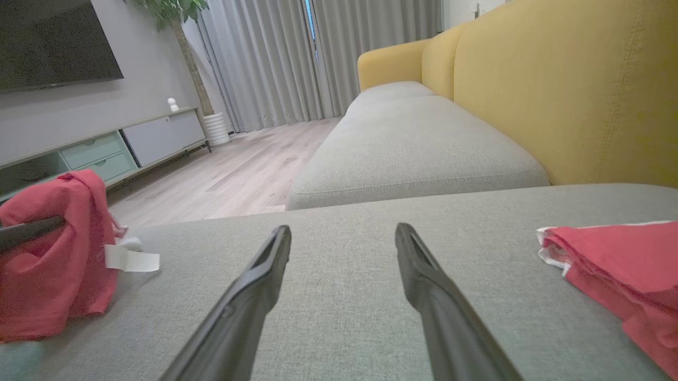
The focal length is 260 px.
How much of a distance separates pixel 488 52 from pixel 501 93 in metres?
0.208

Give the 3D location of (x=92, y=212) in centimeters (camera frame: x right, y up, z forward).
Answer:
(-26.8, -0.1, 27.5)

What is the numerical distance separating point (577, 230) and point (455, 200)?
155 mm

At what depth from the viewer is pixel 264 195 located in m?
1.494

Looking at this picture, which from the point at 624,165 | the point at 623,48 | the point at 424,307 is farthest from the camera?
the point at 624,165

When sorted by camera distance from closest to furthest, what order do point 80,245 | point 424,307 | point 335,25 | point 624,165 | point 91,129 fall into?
point 424,307, point 80,245, point 624,165, point 91,129, point 335,25

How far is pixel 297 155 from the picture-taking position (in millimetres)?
2121

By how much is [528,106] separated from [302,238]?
2.057 feet

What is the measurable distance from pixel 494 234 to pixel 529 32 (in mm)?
604

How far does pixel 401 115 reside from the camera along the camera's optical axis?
94.0 centimetres

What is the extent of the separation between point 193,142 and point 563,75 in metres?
2.901

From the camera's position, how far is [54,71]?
5.642 feet

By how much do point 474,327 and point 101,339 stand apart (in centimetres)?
31.4

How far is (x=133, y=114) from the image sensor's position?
7.763 feet

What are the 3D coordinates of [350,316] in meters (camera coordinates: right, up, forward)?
(0.009, -0.082, 0.205)

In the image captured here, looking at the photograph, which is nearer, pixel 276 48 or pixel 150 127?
pixel 150 127

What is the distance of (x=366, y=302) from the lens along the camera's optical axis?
21.4 cm

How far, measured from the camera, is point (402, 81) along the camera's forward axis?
242.4 centimetres

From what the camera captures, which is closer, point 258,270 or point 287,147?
point 258,270

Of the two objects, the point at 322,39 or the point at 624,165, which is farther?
the point at 322,39

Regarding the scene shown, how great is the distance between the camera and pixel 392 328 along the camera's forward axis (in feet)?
0.624

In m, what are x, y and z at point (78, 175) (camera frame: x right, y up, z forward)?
(-0.284, 0.039, 0.275)

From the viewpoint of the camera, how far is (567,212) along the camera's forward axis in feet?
0.940
